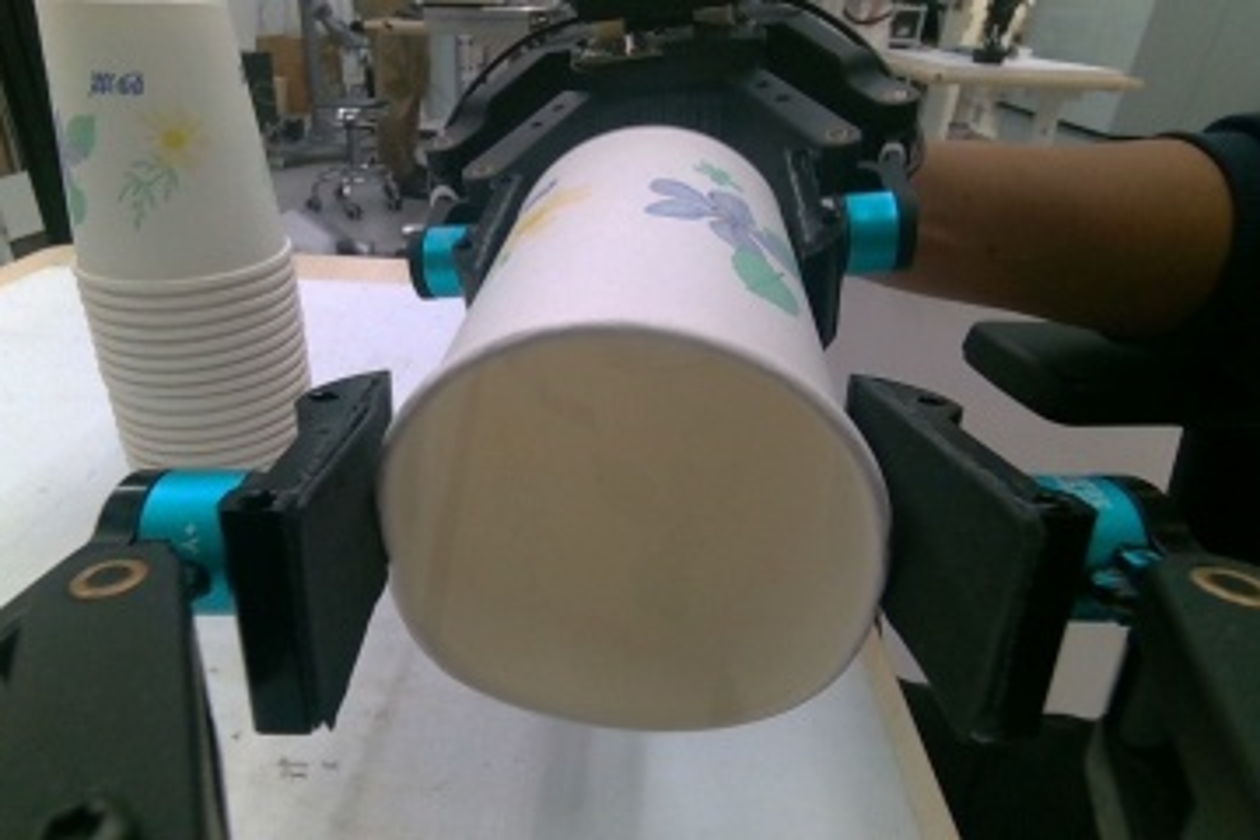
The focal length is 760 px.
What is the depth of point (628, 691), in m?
0.093
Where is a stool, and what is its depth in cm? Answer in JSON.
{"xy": [355, 113], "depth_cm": 315.4}
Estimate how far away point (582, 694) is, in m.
0.094
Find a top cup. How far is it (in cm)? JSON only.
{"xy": [169, 201], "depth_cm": 23.3}
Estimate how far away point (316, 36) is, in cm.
308.6
